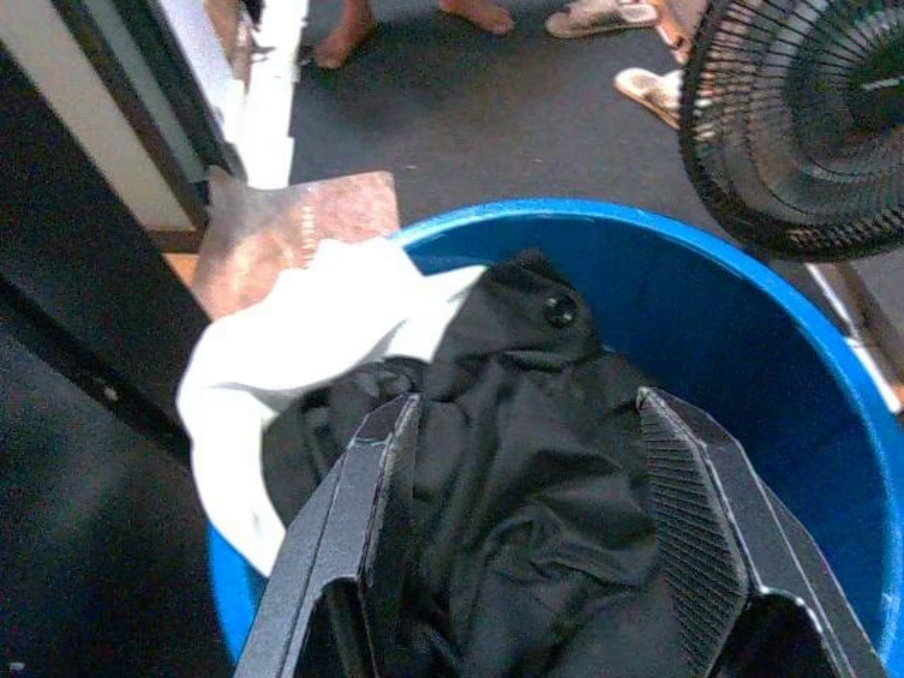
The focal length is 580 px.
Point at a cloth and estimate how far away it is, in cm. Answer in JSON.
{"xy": [359, 307], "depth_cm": 29.3}
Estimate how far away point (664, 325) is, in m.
0.348
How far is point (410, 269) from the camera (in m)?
0.315
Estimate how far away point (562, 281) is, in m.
0.354
